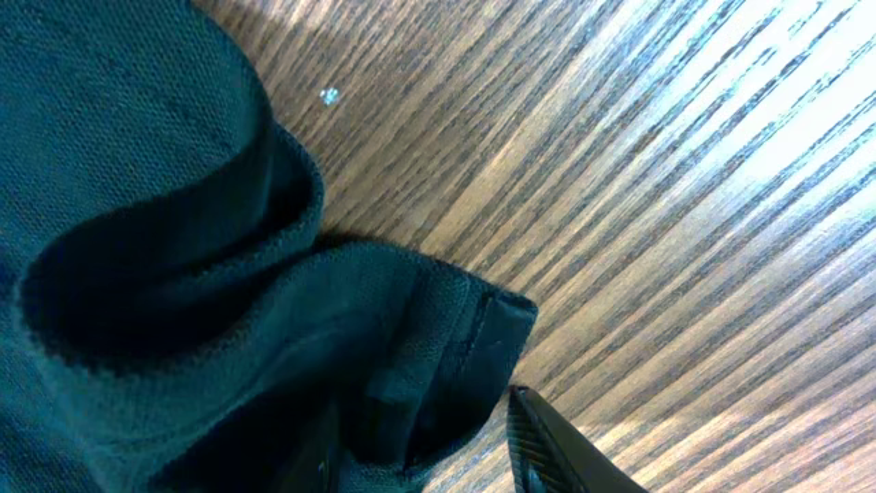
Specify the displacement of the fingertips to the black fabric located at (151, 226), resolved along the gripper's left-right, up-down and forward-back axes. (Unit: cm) left 4.6; up 4.4; back 0.5
